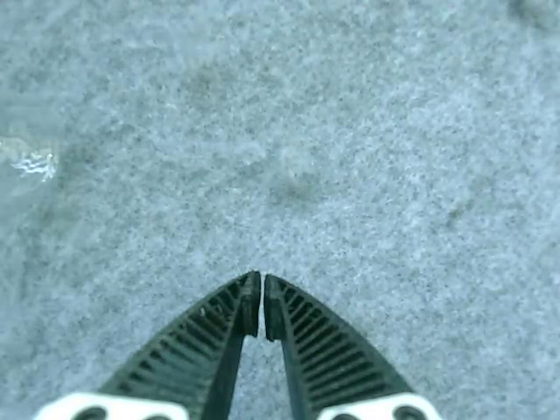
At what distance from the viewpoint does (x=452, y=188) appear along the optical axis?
146mm

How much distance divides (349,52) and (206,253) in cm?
9.7

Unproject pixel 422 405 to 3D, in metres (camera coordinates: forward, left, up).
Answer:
(0.075, -0.025, -0.037)

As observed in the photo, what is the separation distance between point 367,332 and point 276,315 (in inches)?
1.70

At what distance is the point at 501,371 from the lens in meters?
0.133

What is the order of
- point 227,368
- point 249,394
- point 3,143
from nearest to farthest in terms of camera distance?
1. point 227,368
2. point 249,394
3. point 3,143

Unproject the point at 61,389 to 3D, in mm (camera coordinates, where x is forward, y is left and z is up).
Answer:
(137, 79, -62)

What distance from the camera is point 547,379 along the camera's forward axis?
131 millimetres

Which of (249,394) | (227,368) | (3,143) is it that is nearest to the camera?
(227,368)

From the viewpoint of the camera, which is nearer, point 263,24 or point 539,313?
point 539,313

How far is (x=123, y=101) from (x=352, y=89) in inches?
3.56

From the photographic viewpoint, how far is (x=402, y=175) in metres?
0.148

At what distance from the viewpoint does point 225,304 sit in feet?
0.362

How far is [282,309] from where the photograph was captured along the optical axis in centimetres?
10.7

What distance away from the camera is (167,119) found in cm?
15.5

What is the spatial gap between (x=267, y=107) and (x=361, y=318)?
0.087 meters

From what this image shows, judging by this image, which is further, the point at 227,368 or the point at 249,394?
the point at 249,394

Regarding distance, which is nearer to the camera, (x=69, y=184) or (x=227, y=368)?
(x=227, y=368)

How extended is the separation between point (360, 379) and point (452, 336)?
6.7 centimetres

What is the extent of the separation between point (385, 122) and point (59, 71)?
0.436 feet

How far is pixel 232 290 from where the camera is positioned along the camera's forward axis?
115 millimetres

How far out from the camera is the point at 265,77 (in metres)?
0.157

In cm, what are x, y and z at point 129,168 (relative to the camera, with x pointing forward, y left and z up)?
(15.2, 6.2, 1.6)
